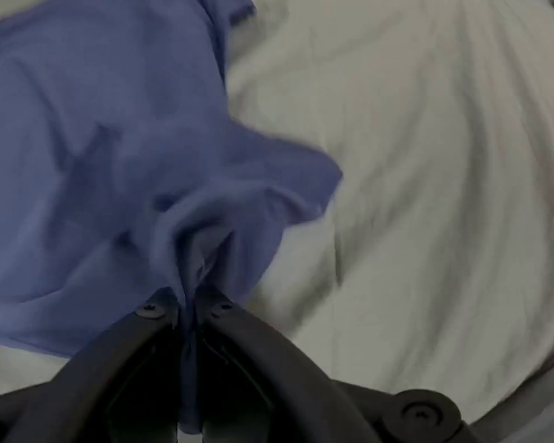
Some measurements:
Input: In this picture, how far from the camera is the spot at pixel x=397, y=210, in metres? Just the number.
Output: 0.171
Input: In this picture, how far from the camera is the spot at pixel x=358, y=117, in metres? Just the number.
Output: 0.198
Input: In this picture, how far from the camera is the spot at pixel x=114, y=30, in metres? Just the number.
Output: 0.231
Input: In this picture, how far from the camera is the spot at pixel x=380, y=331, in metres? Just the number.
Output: 0.145
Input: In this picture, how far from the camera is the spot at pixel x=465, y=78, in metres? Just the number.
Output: 0.215
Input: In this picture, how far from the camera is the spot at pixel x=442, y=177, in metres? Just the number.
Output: 0.179
